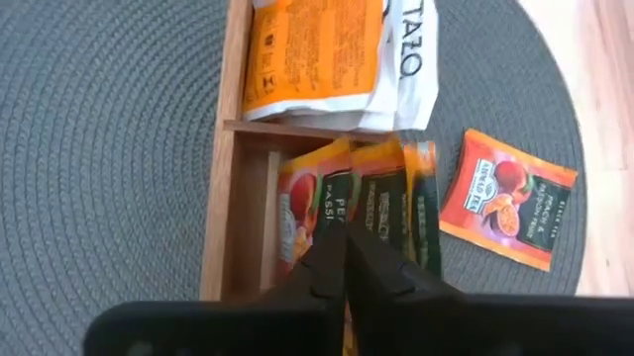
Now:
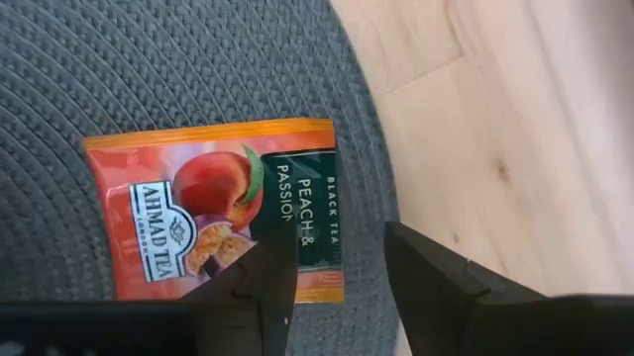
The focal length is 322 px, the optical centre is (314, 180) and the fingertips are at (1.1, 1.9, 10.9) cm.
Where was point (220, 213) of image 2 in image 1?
[510, 191]
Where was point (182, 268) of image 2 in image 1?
[481, 209]
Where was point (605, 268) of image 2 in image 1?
out of view
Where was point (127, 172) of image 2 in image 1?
[479, 151]
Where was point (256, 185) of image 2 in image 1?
[529, 187]
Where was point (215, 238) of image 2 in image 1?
[502, 202]
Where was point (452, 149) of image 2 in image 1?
[616, 215]
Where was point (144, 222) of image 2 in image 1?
[477, 177]
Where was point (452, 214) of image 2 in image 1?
[608, 247]
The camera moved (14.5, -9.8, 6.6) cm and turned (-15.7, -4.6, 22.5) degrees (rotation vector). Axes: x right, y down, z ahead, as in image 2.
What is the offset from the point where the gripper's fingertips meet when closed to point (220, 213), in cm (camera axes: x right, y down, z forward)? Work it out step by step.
Match in image 1: (510, 191)
Lens distortion: small
With the camera's turn undone = (510, 191) rotated by (15.7, 4.6, -22.5) degrees = (531, 9)
Parallax in x = 531 - 220 = 311 px
Pixels from centre = 531 - 314 = 217 px
Depth = (focal length · move right - pixels from centre · move ahead) / parallax = (322 · 14.5 - 217 · 6.6) / 311 = (4669 - 1432.2) / 311 = 3236.8 / 311 = 10.4 cm
Right of the camera = (x - centre x) · depth / focal length = (220 - 314) · 10.4 / 322 = -3.0 cm
Down from the camera = (y - centre y) · depth / focal length = (213 - 180) · 10.4 / 322 = 1.1 cm
Offset = (right, down, depth) - fingertips = (-3.0, 1.1, 10.4) - (1.1, 1.9, 10.9) = (-4.1, -0.8, -0.5) cm
Between the fingers? maybe
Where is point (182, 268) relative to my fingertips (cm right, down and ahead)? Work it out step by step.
Match in image 1: (481, 209)
Lens distortion: small
With the camera's turn undone = (481, 209) rotated by (15.7, 4.6, -22.5) degrees = (503, 43)
Parallax in x = 503 - 182 = 321 px
Pixels from centre = 503 - 314 = 189 px
Depth = (focal length · move right - pixels from centre · move ahead) / parallax = (322 · 14.5 - 189 · 6.6) / 321 = (4669 - 1247.4) / 321 = 3421.6 / 321 = 10.7 cm
Right of the camera = (x - centre x) · depth / focal length = (182 - 314) · 10.7 / 322 = -4.4 cm
Down from the camera = (y - centre y) · depth / focal length = (268 - 180) · 10.7 / 322 = 2.9 cm
Offset = (right, down, depth) - fingertips = (-4.4, 2.9, 10.7) - (1.1, 1.9, 10.9) = (-5.5, 1.0, -0.2) cm
Between the fingers? no
